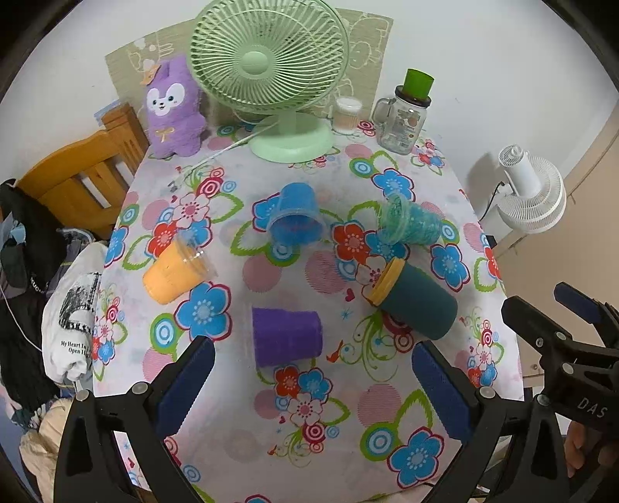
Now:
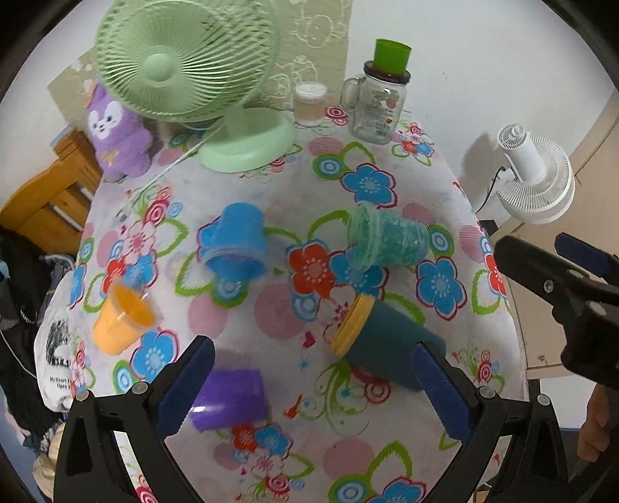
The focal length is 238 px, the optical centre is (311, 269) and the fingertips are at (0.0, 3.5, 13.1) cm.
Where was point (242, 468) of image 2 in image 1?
[281, 416]
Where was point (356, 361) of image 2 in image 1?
[388, 310]
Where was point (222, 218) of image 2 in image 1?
[281, 194]
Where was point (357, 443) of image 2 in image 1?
[387, 389]
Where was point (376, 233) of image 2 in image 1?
[406, 214]
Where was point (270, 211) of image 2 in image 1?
[316, 196]
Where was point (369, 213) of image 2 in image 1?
[401, 198]
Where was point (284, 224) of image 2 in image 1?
[328, 207]
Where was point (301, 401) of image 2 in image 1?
[342, 347]
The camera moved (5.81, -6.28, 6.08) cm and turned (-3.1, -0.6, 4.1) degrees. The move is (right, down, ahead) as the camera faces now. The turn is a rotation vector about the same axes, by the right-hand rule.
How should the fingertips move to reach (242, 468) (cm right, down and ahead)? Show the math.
Match in image 1: (281, 416)
Lens distortion: too large to triangulate
Depth ~ 19.2 cm
Right of the camera ~ -7.9 cm
Down from the camera ~ 22.6 cm
From the fingertips = (right, down, depth) - fingertips = (-7.9, 22.6, 19.2) - (0.0, 3.5, 13.1) = (-7.9, 19.1, 6.1) cm
If I closed now, would that point be between the fingertips? no
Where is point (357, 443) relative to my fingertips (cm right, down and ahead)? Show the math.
Match in image 1: (387, 389)
Lens distortion: too large to triangulate
Depth ~ 20.8 cm
Right of the camera ~ 5.1 cm
Down from the camera ~ 19.2 cm
From the fingertips = (right, down, depth) - fingertips = (5.1, 19.2, 20.8) - (0.0, 3.5, 13.1) = (5.1, 15.7, 7.7) cm
If I closed now, would that point be between the fingertips? no
